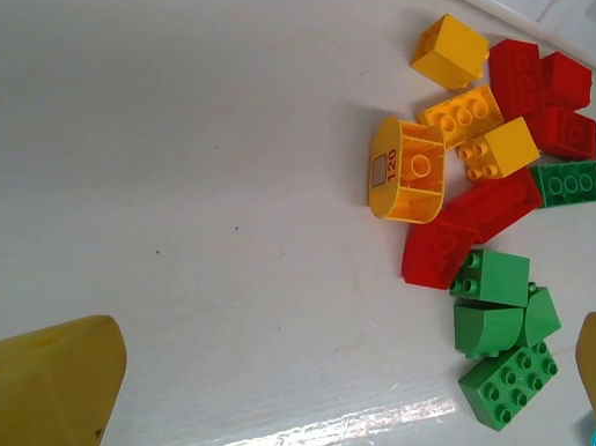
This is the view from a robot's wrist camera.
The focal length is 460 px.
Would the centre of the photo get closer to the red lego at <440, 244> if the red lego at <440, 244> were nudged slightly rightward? no
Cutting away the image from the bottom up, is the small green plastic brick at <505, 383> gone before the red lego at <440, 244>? yes
